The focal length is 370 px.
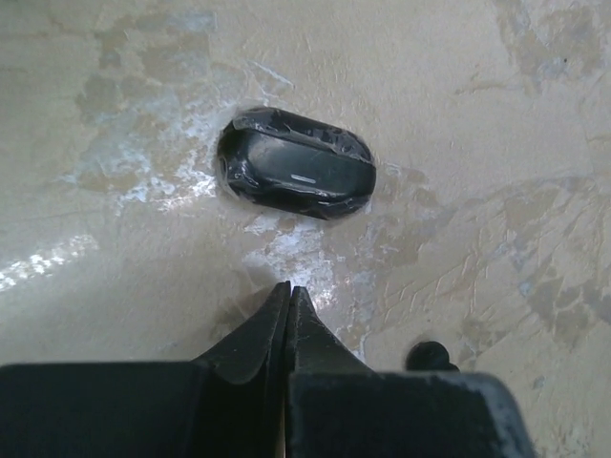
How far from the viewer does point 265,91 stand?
0.165m

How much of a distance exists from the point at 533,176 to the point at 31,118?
24.2 centimetres

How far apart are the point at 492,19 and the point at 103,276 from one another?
23.3cm

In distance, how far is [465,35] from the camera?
19.8cm

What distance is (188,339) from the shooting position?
0.153 m

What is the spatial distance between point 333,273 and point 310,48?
10.5cm

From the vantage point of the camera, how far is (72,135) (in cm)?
14.3

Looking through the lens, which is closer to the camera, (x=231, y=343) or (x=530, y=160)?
(x=231, y=343)

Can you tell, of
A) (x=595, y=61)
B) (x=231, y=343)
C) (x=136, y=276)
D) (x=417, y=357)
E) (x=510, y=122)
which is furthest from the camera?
(x=595, y=61)

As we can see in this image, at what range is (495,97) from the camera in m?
0.202

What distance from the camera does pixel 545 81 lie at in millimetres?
213

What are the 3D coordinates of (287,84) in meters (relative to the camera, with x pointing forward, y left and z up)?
(0.168, 0.011, 0.067)

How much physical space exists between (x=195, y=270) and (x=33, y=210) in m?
0.063

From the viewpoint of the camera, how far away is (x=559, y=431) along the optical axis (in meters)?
0.209

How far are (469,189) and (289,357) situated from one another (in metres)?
0.154

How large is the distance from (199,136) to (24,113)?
0.208 ft

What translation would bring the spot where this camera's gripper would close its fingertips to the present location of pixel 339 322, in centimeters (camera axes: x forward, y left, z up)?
(2.4, -2.1, -1.8)

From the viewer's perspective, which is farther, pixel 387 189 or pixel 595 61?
pixel 595 61

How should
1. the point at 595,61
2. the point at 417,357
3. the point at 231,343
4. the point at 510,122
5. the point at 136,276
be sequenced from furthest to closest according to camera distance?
the point at 595,61, the point at 510,122, the point at 417,357, the point at 136,276, the point at 231,343

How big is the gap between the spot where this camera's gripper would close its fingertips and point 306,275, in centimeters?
2.2

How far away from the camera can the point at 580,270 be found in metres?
0.217

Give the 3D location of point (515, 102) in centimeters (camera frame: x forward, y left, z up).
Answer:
(20.6, -11.4, 7.2)

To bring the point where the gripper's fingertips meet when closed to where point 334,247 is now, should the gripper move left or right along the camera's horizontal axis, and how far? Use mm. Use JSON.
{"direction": "right", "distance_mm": 19}

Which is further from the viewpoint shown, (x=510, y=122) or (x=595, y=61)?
(x=595, y=61)

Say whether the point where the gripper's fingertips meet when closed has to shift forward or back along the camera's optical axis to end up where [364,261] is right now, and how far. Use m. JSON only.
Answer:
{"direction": "forward", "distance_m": 0.029}

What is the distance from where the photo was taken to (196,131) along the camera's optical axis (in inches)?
6.15

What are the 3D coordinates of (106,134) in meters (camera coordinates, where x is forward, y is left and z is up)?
(0.146, 0.081, 0.039)
